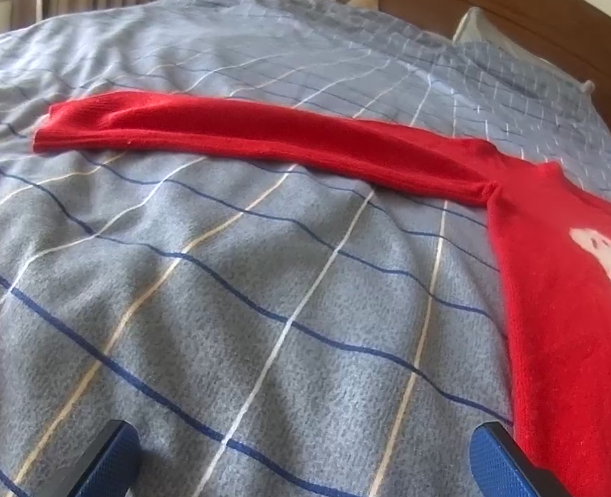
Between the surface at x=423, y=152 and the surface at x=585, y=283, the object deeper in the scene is the surface at x=423, y=152.
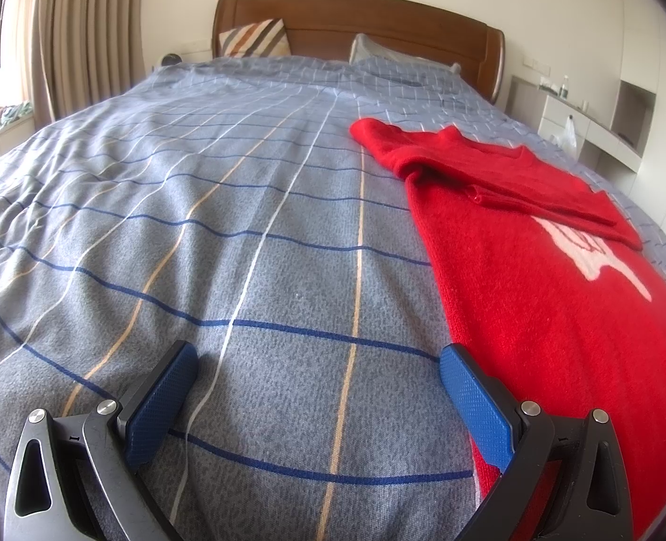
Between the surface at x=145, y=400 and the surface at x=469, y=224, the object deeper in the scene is the surface at x=469, y=224.
